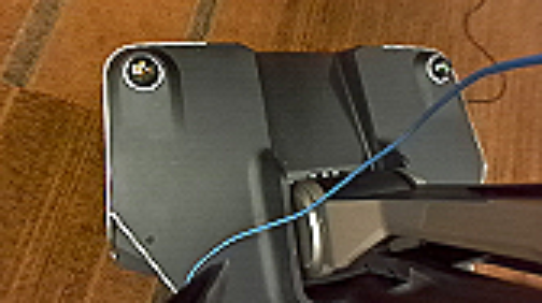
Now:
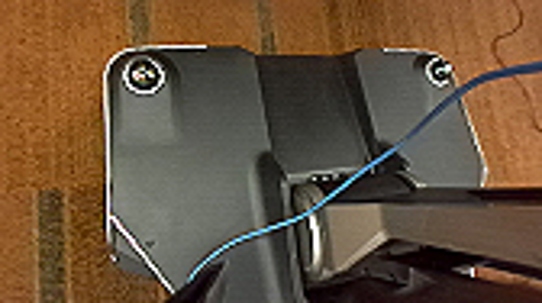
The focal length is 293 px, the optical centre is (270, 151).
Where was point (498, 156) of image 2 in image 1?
hidden
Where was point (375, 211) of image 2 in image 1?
on the gripper
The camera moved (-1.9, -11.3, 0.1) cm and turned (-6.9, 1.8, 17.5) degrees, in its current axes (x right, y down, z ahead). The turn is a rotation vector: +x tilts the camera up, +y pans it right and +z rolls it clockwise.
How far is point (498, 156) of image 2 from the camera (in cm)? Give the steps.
In image 1: hidden, so can't triangulate
Depth ≈ 101.2 cm
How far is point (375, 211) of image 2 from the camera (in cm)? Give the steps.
In image 1: it moves with the camera, so can't triangulate
Depth ≈ 27.1 cm
